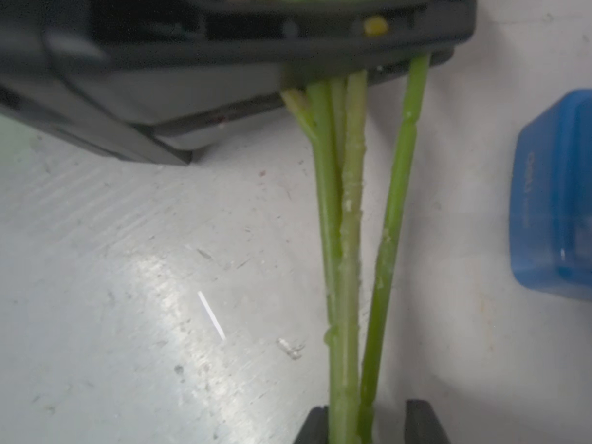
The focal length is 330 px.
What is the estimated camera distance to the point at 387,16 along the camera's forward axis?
0.072 metres

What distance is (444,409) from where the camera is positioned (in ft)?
0.319

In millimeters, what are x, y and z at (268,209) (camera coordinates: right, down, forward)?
(-8, -4, 112)

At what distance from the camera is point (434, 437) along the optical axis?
70 millimetres

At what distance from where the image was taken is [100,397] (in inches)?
4.30

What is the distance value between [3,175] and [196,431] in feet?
0.342

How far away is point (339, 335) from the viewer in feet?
0.248

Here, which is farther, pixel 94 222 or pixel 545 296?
pixel 94 222

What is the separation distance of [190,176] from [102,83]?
0.052 meters

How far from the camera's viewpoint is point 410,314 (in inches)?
4.03

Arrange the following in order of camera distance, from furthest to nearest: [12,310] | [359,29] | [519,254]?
[12,310] → [519,254] → [359,29]

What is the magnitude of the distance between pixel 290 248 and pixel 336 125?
44mm

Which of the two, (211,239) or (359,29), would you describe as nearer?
(359,29)

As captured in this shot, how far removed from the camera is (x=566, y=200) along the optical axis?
3.05 inches

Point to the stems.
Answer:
(347, 236)

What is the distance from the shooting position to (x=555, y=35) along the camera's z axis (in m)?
0.110

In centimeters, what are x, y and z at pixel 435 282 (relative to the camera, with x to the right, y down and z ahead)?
(4.6, 1.9, 10.3)
